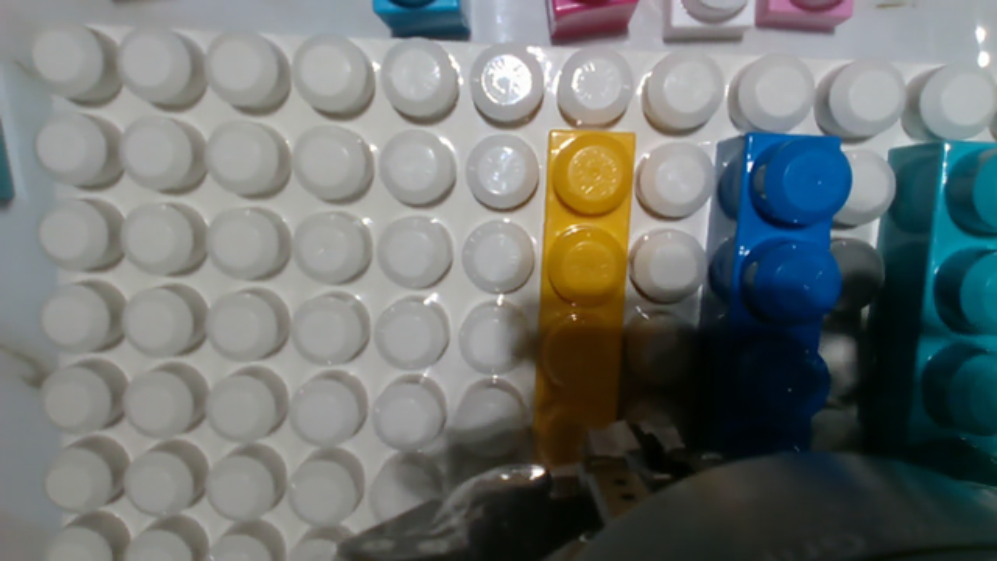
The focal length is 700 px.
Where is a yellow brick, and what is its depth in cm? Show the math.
Location: (589, 156)
Edge pixels: (540, 295), (624, 300)
Size in the image = √((624 - 540)² + (300 - 295)²) = 84 px
Physical size ≈ 3.1 cm
Depth = focal length · physical size / size in the image = 700 · 3.1 / 84 = 25.8 cm
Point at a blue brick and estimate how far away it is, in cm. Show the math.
Location: (770, 301)
Edge pixels: (713, 289), (835, 301)
Size in the image = √((835 - 713)² + (301 - 289)²) = 123 px
Physical size ≈ 4.2 cm
Depth = focal length · physical size / size in the image = 700 · 4.2 / 123 = 23.9 cm
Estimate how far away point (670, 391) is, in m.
0.271
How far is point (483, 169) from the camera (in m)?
0.257
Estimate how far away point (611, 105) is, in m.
0.252
